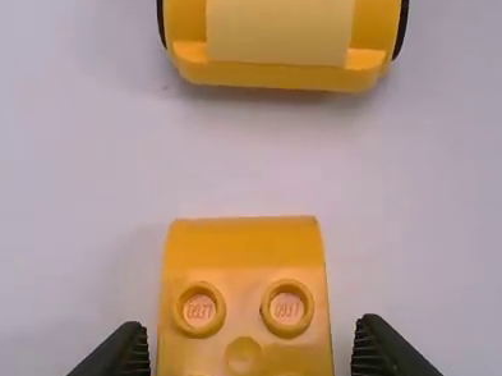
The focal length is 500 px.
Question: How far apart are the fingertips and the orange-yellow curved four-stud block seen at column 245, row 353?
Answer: The orange-yellow curved four-stud block seen at column 245, row 353 sits 0.8 centimetres from the gripper's fingertips.

